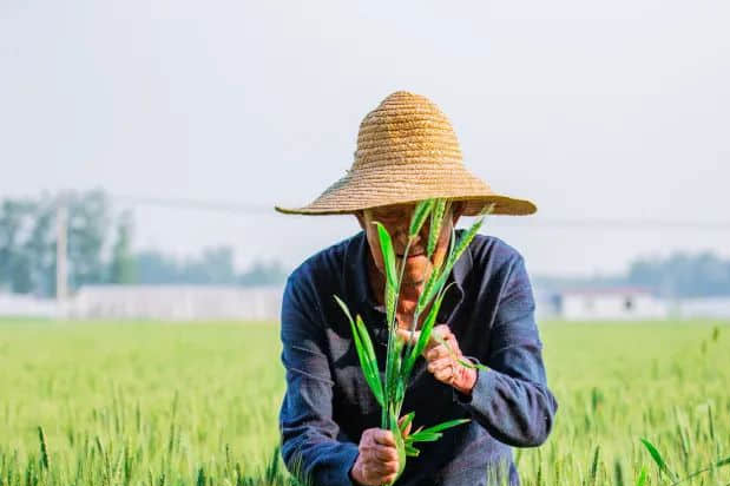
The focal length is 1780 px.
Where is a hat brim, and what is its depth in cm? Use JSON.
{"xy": [409, 192], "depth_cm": 286.3}
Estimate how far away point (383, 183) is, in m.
2.934
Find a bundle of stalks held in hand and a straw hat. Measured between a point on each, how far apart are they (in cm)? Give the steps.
Bundle of stalks held in hand: at (407, 347), depth ≈ 285.7 cm
Straw hat: at (408, 165), depth ≈ 299.9 cm
Offset in the image plane ≈ 30.9 cm
Depth offset = 299.9 − 285.7 = 14.2 cm
Straight-line distance = √(offset in the image plane² + depth offset²) = √(30.9² + 14.2²) = 34.0 cm
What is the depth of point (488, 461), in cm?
324.0
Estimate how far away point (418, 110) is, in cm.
305.1
